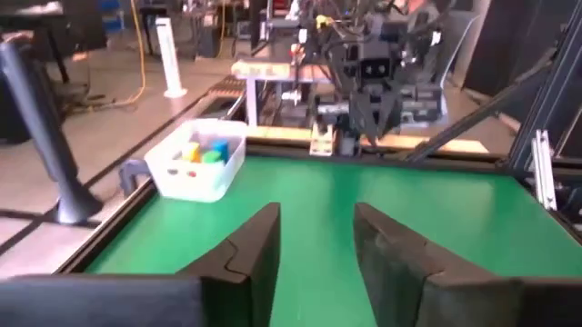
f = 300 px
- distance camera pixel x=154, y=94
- 3.730 meters
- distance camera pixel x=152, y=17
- 4.456 meters
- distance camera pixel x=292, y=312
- 0.348 meters
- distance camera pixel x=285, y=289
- 0.376 meters
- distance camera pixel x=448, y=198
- 0.552 meters
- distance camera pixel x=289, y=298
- 0.365 meters
